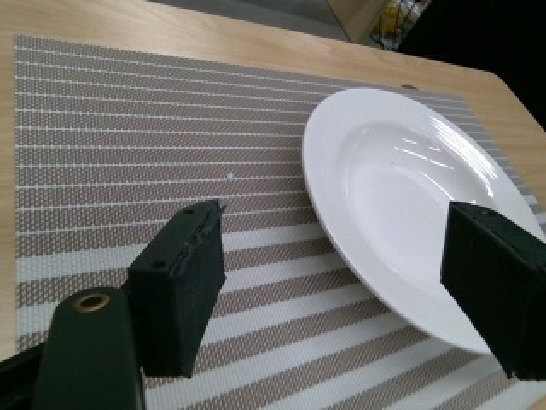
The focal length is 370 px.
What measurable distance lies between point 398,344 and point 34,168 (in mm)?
220

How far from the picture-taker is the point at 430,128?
307 mm

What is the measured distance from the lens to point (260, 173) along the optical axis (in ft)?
0.82

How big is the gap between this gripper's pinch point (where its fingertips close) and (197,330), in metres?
0.05

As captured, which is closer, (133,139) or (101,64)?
(133,139)

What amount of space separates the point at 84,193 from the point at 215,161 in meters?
0.08

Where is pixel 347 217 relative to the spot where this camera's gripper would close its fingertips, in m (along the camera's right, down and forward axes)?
(0.025, 0.000, 0.101)

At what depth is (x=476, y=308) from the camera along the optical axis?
8.3cm

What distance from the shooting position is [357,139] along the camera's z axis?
27.1 centimetres

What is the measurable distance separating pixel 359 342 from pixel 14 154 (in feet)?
0.68

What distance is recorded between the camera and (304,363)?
18.9cm

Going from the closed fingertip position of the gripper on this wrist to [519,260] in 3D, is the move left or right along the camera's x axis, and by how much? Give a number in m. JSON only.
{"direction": "right", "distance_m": 0.030}

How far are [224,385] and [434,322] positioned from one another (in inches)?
4.39

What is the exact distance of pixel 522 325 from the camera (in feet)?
0.22

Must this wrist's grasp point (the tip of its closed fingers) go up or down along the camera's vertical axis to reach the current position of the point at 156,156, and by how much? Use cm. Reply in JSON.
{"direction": "up", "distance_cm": 3.6}

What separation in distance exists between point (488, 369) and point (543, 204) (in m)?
0.24

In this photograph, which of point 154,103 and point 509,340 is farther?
point 154,103

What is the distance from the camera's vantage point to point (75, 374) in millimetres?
53

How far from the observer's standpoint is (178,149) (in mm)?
235

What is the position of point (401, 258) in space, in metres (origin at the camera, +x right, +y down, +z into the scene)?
(0.090, 0.038, 0.253)

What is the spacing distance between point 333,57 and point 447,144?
0.496ft

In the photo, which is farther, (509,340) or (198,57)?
(198,57)

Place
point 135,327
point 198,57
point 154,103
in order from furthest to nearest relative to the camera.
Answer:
point 198,57 > point 154,103 > point 135,327

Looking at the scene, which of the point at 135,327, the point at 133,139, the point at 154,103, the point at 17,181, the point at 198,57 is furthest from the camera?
the point at 198,57

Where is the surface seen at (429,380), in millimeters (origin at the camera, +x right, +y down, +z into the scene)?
(92, 103, 211)

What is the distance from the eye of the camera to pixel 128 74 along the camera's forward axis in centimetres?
25.4

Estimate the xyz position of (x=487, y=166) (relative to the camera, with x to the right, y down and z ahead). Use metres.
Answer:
(0.186, -0.033, 0.306)
